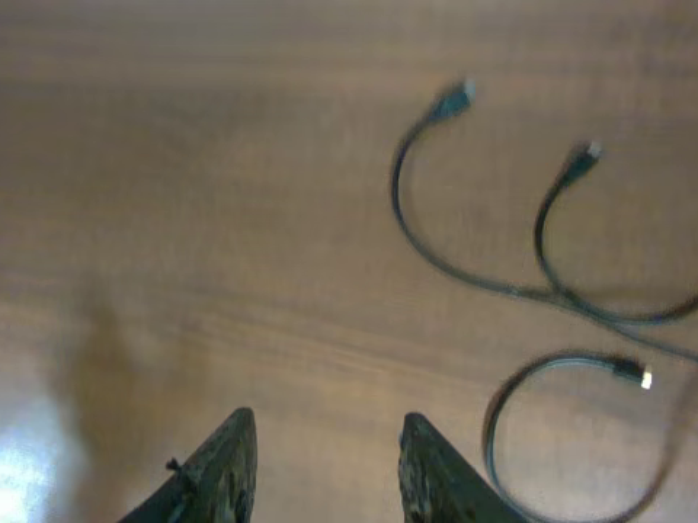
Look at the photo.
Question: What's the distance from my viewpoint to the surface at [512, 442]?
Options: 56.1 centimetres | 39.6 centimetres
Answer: 39.6 centimetres

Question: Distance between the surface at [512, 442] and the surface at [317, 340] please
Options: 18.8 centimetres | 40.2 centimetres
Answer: 18.8 centimetres

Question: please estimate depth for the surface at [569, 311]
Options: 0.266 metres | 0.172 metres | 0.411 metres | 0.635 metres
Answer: 0.411 metres

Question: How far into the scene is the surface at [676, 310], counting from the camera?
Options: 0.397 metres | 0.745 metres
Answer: 0.397 metres

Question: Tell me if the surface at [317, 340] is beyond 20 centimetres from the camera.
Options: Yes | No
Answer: Yes

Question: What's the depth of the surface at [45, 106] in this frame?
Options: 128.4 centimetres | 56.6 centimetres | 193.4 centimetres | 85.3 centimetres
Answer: 56.6 centimetres

